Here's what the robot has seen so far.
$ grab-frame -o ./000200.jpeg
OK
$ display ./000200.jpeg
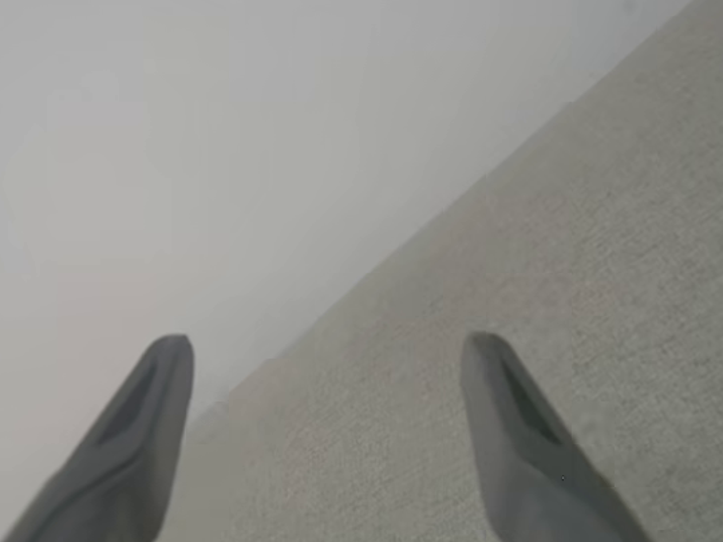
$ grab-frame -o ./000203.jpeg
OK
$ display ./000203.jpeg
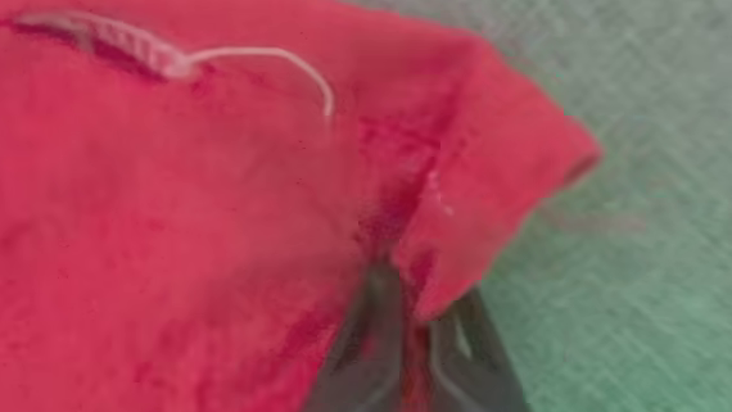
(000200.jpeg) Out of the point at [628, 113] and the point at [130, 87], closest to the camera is the point at [628, 113].
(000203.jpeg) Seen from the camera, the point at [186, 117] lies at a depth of 4.4 in.
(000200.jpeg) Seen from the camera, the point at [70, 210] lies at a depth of 23.8 in.
